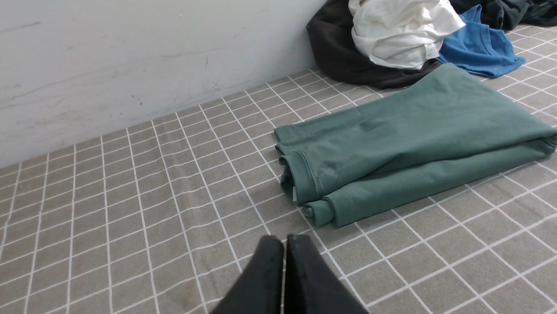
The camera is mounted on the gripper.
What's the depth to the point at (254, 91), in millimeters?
About 827 mm.
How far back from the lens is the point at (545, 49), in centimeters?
I'd estimate 74.7 cm.
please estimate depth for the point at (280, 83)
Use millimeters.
It's roughly 838 mm from the lens.
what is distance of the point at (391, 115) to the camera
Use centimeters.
Roughly 60.2 cm from the viewpoint.
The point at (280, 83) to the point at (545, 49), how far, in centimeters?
Estimated: 48.7 cm.
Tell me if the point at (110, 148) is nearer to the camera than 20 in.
no
